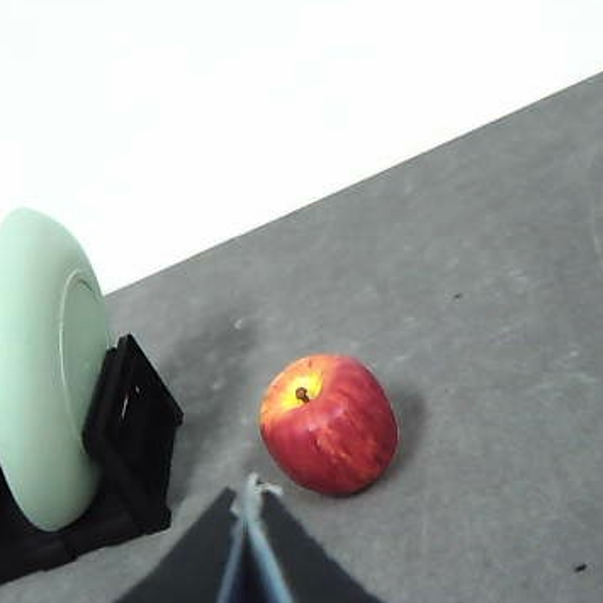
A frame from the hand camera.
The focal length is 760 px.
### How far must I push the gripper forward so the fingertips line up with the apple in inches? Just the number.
9.4

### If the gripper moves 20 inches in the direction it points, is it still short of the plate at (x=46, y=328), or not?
no

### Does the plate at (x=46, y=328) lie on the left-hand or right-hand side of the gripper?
left

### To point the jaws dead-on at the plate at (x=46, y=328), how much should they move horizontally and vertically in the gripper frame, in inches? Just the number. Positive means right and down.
(-4.4, 2.4)

